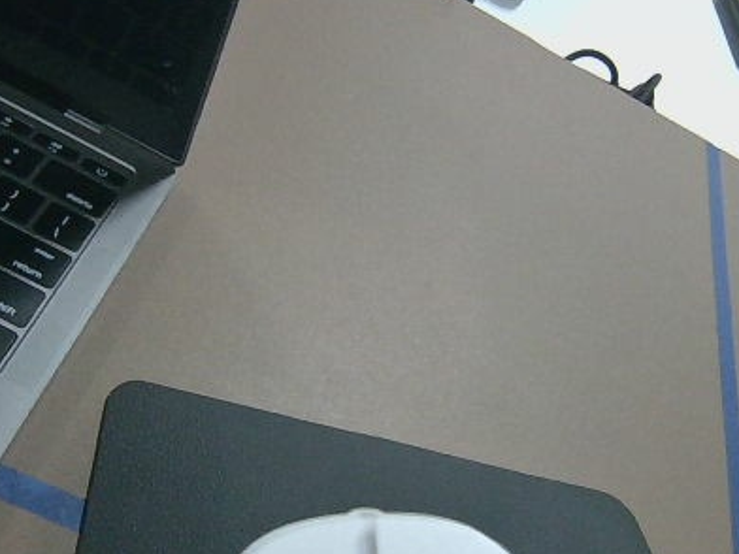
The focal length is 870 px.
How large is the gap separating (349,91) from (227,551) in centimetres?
24.9

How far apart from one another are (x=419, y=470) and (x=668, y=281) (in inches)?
8.27

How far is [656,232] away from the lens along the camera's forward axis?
1.590 ft

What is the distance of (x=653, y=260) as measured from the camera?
466mm

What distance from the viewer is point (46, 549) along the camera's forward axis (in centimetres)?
23.7

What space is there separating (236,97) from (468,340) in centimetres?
15.0

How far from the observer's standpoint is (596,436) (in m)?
0.37

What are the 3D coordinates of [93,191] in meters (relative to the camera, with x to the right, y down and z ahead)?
(-0.100, -0.031, 0.315)

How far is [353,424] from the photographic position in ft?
1.03

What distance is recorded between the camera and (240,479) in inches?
10.95

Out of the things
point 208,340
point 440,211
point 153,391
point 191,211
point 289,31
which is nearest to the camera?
point 153,391

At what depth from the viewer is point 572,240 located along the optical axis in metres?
0.45

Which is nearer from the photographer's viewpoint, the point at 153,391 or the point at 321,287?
the point at 153,391

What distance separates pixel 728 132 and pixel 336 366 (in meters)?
0.64

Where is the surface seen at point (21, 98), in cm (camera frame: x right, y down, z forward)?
(-13.1, -6.7, 32.8)

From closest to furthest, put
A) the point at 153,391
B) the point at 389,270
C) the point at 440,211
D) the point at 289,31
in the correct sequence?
the point at 153,391 → the point at 389,270 → the point at 440,211 → the point at 289,31

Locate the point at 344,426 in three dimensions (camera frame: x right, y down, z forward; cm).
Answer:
(-0.9, 5.4, 31.1)

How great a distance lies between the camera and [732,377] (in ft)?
1.43

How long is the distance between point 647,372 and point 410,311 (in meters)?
0.12

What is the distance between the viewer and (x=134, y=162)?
333 mm

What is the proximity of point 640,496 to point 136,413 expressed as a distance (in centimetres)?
20.8

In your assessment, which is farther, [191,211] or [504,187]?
[504,187]
